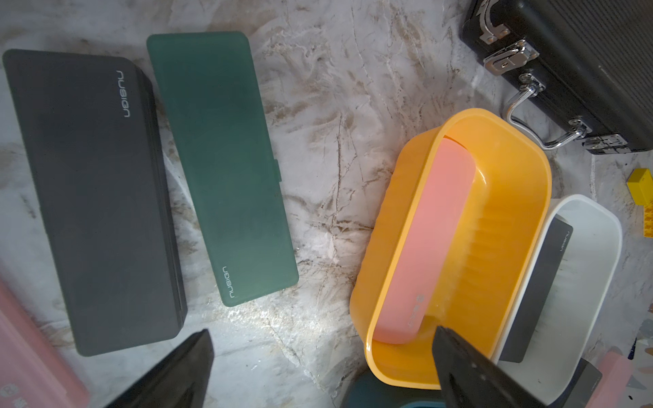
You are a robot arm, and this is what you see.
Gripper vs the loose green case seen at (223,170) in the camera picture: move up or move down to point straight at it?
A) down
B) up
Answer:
B)
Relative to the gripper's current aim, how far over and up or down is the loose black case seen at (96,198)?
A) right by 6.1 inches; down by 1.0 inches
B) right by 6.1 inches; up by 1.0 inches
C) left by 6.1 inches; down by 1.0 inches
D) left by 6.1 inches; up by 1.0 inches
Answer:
D)
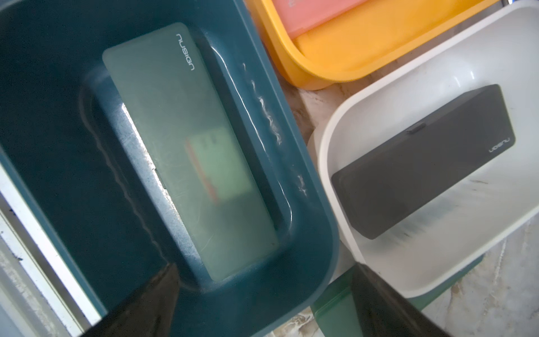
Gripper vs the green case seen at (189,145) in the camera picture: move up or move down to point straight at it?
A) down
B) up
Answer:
B)
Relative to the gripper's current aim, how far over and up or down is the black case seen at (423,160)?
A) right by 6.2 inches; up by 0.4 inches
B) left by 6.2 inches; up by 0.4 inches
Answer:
A)
